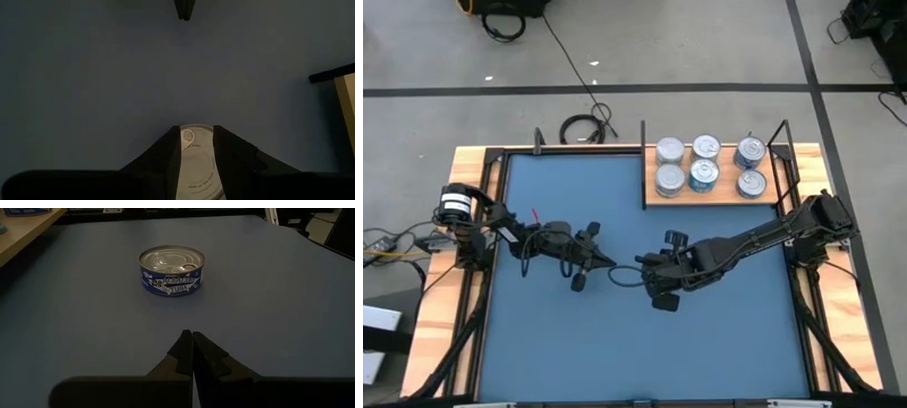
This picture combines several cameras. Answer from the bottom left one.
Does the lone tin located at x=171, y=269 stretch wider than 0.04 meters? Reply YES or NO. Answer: YES.
